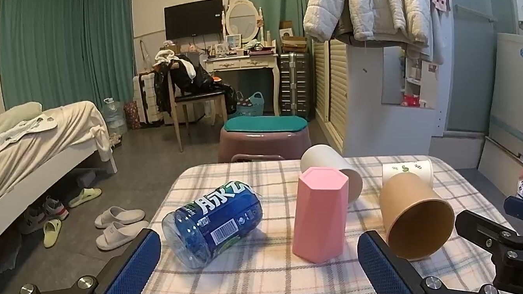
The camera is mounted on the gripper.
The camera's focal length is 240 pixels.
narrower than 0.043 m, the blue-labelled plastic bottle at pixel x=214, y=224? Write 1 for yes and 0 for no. 0
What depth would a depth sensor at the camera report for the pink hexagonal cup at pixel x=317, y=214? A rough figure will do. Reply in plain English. The camera is 0.23 m from the pink hexagonal cup at pixel x=317, y=214.
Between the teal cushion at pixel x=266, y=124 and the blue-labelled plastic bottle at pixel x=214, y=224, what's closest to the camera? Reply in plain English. It's the blue-labelled plastic bottle.
